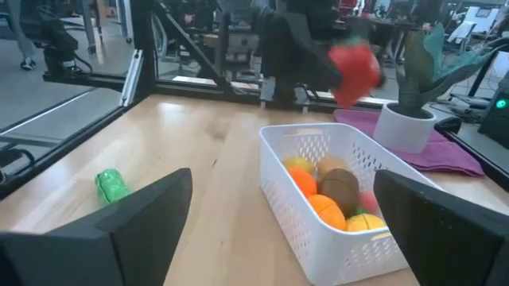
Project the fingertip-to-tupperware @ (334, 231) vector onto the approach axis: how long is it, in centimetres? Use a full sentence.
Answer:
Along where the gripper points, the separation between its tips and the tupperware @ (334, 231) is 7.4 centimetres.
How far should the hand move laterally to line up with the tupperware @ (334, 231), in centimetres? Use a full sentence.
Answer:
The lateral shift required before the jaws line up with the tupperware @ (334, 231) is 5.5 centimetres to the right.
